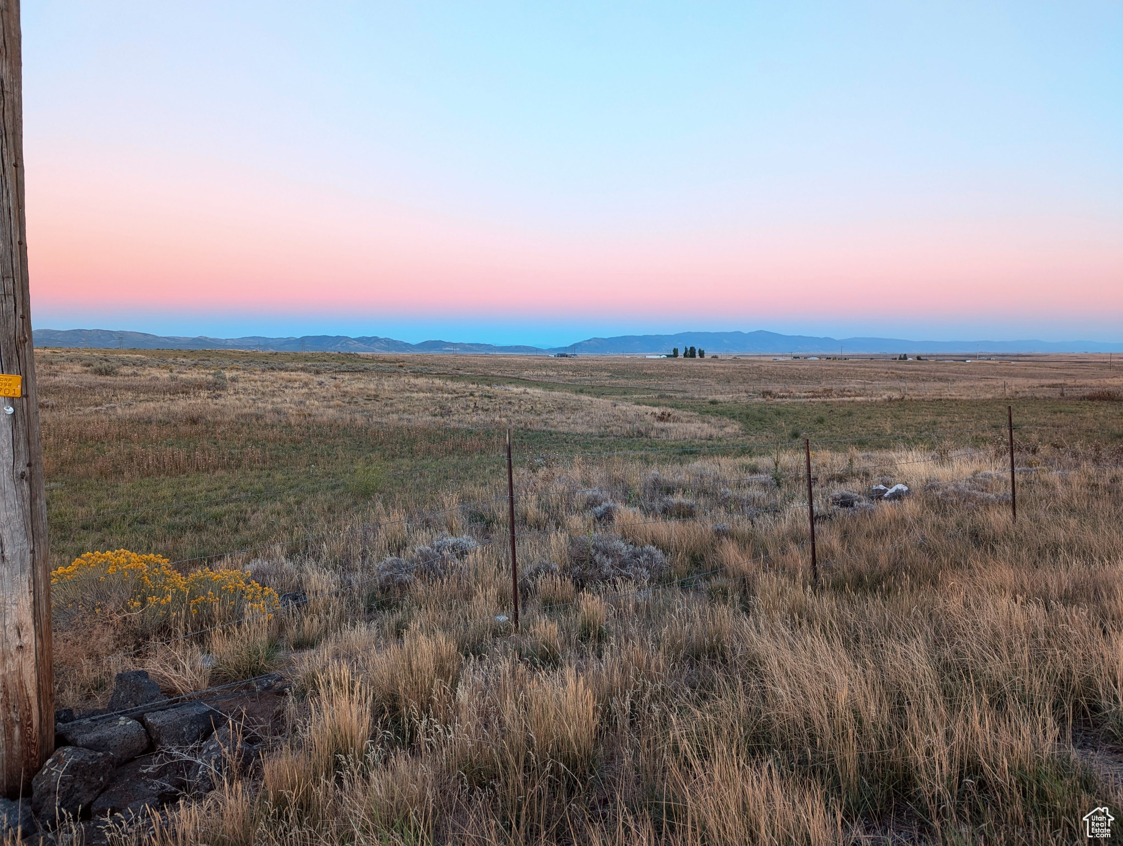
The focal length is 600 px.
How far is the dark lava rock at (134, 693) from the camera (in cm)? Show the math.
Edge pixels: (107, 705), (161, 692)
Real span: about 37.3 cm
Span in pixels = sqrt((161 - 107)^2 + (705 - 692)^2) = 56 px
Distance = focal length * real span / span in pixels = 600 * 37.3 / 56 = 399.6 cm
